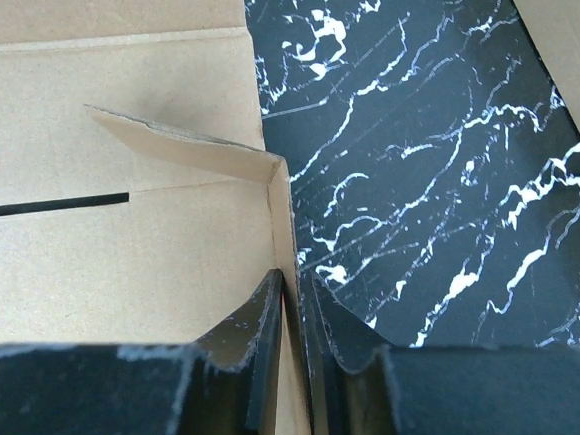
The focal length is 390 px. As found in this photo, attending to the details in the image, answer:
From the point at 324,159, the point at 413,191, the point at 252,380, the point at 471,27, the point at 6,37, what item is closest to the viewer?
the point at 252,380

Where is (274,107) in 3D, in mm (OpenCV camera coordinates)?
(-9, -64, 229)

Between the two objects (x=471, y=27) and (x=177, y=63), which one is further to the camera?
(x=471, y=27)

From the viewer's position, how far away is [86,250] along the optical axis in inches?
6.45

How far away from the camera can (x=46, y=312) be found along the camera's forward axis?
0.162 m

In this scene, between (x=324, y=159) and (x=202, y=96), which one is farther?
(x=324, y=159)

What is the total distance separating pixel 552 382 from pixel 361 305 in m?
0.217

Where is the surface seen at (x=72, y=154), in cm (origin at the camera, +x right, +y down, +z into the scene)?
(-9.0, -2.6, 16.3)

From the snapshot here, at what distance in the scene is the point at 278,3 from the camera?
233 mm

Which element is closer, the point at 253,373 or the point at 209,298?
the point at 253,373

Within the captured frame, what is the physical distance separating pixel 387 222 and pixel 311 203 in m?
0.055

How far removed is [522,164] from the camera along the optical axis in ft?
0.988

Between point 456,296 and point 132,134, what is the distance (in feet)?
0.755

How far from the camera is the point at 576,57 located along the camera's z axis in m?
0.295

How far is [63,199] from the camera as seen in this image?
0.534ft

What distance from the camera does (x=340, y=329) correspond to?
0.287 feet

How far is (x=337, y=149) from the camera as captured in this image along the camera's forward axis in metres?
0.242

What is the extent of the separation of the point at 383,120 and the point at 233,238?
0.458 ft

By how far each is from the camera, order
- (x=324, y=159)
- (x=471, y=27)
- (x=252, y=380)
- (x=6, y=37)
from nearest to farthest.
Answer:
(x=252, y=380)
(x=6, y=37)
(x=324, y=159)
(x=471, y=27)

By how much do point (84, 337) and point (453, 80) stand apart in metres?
0.277

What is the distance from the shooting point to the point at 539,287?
30.3cm

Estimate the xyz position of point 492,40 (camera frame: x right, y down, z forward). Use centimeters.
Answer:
(15.3, -13.4, 29.5)

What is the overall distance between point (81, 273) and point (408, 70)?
0.757 feet
